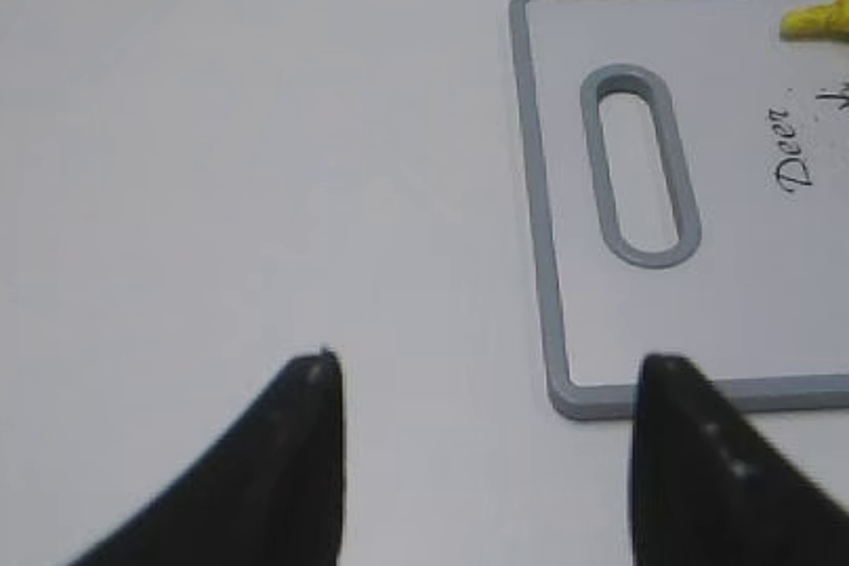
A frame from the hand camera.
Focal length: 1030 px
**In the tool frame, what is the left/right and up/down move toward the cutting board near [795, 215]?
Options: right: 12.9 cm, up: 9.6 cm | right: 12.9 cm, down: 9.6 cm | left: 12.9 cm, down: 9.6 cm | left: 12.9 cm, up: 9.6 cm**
right: 12.9 cm, down: 9.6 cm

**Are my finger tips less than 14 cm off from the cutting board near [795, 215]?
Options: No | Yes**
No

